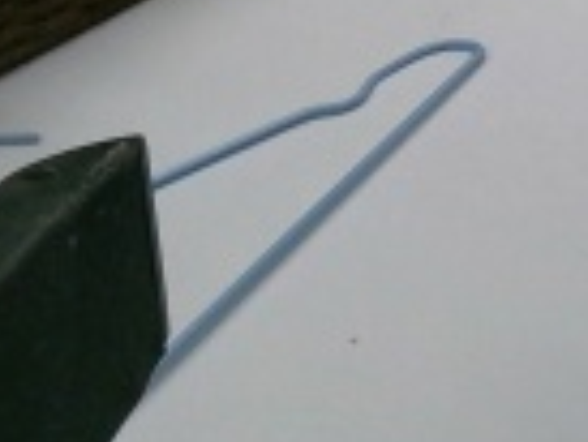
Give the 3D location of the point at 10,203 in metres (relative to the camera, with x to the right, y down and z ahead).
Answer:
(-0.023, -0.002, 0.087)

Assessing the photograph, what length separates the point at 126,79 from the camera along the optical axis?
0.49 meters

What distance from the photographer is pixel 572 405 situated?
27.9 cm

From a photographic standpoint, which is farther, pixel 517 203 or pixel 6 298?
pixel 517 203

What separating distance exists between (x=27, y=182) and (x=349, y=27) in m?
0.41

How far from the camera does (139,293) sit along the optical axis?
3.76 inches

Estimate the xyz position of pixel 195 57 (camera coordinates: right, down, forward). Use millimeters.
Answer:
(-49, -84, 495)

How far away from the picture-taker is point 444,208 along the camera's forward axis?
36.1cm

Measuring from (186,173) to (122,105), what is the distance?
0.245 ft

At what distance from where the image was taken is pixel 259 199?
1.288ft

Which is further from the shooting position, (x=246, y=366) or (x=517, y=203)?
(x=517, y=203)

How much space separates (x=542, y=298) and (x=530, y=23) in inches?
7.34

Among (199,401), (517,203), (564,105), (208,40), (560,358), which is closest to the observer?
(560,358)

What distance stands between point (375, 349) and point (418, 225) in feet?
0.20

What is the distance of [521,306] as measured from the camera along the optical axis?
1.026 feet

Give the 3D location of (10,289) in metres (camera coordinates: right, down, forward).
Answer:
(-0.021, 0.005, 0.078)

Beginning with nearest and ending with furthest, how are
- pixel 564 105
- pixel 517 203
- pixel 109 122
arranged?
pixel 517 203 < pixel 564 105 < pixel 109 122

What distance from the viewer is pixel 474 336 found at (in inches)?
12.17

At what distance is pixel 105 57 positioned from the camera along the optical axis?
1.689ft

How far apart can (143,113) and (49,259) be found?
387 millimetres

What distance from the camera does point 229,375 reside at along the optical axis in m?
0.33

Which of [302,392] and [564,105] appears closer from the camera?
[302,392]

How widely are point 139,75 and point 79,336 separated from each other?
41.8 centimetres
